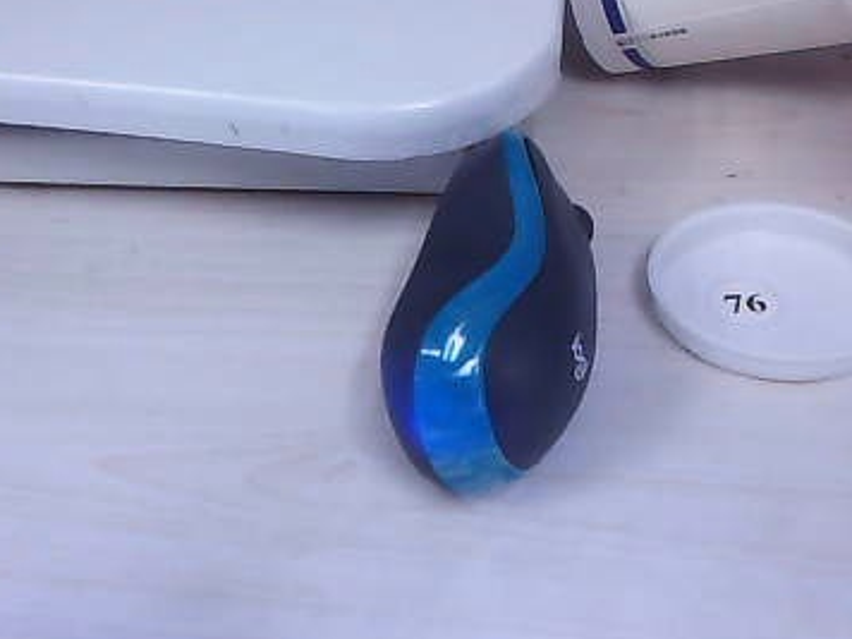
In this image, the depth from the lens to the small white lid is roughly thirty centimetres.
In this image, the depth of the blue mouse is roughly twenty-three centimetres.
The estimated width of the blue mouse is five centimetres.
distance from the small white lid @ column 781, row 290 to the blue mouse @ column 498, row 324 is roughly eleven centimetres
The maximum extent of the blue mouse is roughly eight centimetres.
